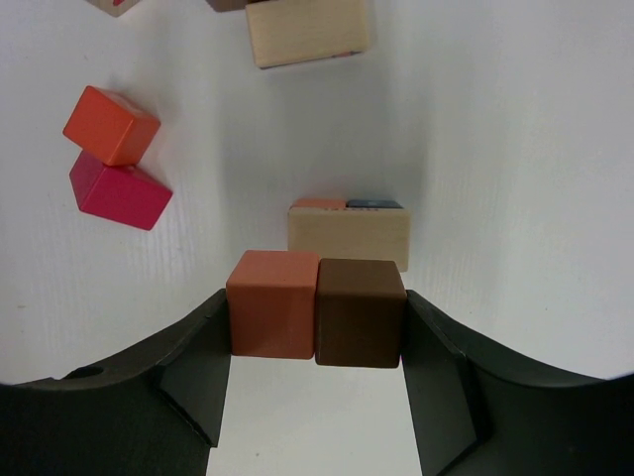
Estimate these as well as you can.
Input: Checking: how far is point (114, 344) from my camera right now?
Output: 257 mm
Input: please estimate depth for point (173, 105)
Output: 221 mm
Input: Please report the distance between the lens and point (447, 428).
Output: 92 mm
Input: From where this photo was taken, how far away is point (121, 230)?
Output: 239 mm
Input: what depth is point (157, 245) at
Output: 240 mm
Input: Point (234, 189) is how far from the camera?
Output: 231 mm
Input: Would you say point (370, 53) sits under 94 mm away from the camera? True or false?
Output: False
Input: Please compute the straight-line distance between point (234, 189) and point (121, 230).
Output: 76 mm
